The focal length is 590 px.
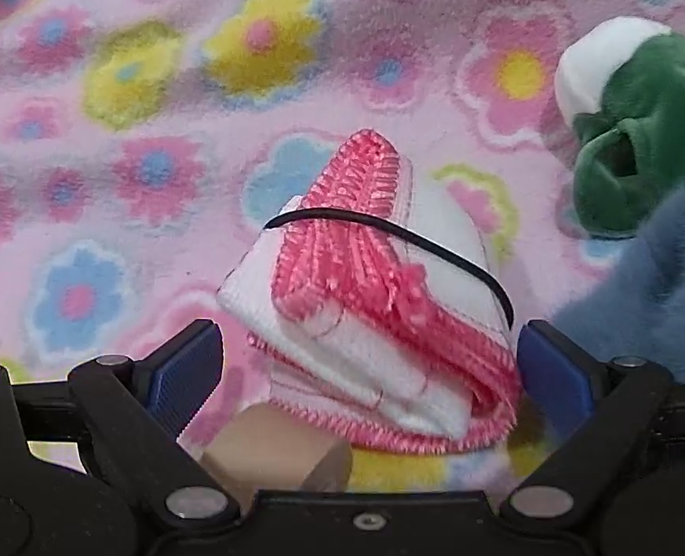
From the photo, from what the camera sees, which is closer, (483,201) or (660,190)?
(660,190)

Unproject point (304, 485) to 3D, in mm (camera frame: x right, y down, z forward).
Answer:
(-9, 49, 130)

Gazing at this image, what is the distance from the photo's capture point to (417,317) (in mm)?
135

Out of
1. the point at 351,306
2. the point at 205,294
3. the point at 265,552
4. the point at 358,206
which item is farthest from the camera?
the point at 205,294

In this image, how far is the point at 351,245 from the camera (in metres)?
0.14

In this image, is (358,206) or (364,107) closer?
(358,206)

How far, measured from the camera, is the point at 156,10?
253mm

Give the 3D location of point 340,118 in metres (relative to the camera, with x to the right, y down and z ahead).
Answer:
(-0.001, -0.068, 0.244)

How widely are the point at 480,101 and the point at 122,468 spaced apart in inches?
8.49

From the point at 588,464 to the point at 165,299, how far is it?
0.579ft

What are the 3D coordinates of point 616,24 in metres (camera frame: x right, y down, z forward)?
(0.099, -0.089, 0.180)

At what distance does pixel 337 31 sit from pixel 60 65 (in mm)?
140

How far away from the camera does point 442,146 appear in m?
0.23

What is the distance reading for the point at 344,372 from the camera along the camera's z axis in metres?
0.14

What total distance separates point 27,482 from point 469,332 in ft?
0.34

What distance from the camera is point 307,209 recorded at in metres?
0.15

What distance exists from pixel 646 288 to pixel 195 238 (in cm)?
16.7

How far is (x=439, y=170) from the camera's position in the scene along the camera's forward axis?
22.9 cm

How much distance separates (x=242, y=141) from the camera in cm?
24.2

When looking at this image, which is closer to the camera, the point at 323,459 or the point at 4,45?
the point at 323,459

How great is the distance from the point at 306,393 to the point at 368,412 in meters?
0.02

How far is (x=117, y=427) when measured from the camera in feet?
0.26

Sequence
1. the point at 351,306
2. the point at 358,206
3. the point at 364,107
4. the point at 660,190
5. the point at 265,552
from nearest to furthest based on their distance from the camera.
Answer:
the point at 265,552, the point at 351,306, the point at 358,206, the point at 660,190, the point at 364,107
